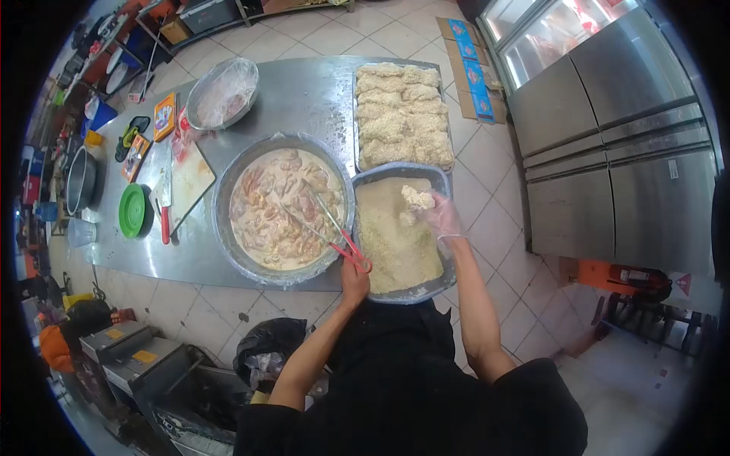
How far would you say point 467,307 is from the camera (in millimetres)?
430

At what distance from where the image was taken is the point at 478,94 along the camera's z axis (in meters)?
1.53

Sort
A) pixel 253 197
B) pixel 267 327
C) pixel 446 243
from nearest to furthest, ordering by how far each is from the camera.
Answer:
pixel 446 243 < pixel 253 197 < pixel 267 327

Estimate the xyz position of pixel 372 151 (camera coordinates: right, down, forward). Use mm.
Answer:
(-3, -194, 564)

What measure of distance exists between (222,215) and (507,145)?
1.86 m

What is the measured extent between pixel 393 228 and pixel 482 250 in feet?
3.68

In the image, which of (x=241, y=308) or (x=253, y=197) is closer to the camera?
(x=253, y=197)

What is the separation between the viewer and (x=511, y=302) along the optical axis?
5.068 feet

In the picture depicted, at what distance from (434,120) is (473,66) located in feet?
5.31

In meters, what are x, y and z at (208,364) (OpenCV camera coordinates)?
(-1.359, 1.113, 1.321)

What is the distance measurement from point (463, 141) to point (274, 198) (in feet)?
4.64

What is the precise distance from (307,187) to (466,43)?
2131mm

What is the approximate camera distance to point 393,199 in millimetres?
634

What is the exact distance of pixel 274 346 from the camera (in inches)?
43.27

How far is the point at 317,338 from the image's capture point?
43.5cm

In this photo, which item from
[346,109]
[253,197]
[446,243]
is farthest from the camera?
[346,109]

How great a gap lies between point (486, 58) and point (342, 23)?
132.2 cm

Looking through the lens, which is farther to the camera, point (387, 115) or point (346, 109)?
point (346, 109)

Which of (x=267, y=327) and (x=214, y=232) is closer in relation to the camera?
(x=214, y=232)

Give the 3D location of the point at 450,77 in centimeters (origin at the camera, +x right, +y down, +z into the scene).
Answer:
(61.3, -120.4, 150.2)

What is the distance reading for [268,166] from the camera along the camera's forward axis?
1.862 feet

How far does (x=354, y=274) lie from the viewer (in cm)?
51.7

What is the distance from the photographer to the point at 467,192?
1507 mm
